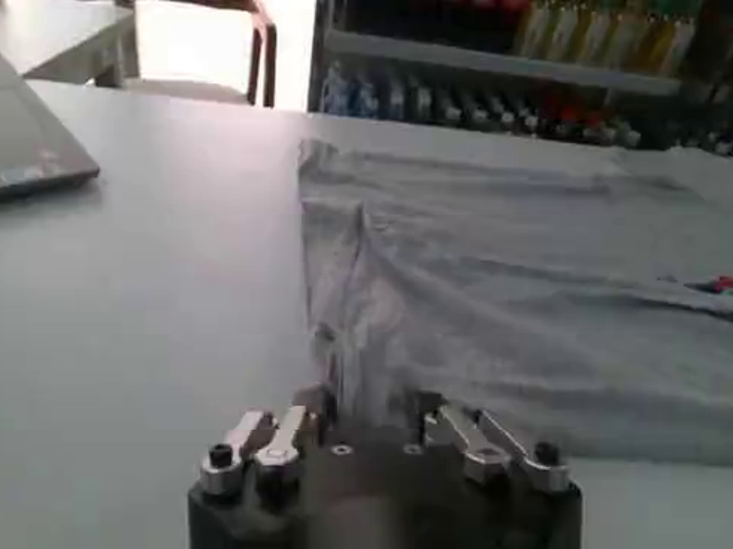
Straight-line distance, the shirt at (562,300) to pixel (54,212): 33.3 centimeters.
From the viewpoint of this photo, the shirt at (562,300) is 31.7 centimeters away.
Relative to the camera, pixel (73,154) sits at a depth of 35.0 centimeters.
